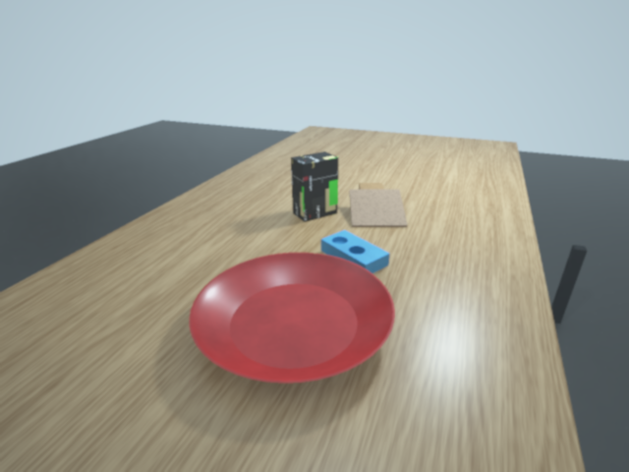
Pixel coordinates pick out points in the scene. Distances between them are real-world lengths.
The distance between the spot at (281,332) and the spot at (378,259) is 19.4 cm.
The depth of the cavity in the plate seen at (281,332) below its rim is 2.7 cm.
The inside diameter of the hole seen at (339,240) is 2.6 cm.
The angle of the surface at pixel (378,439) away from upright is 90 degrees.
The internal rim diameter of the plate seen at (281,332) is 23.6 cm.
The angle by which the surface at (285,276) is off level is 30 degrees.
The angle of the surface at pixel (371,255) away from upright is 90 degrees.
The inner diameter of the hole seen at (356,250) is 2.6 cm.
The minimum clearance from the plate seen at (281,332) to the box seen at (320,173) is 16.4 cm.
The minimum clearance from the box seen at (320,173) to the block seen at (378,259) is 10.0 cm.
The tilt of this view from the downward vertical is 62 degrees.
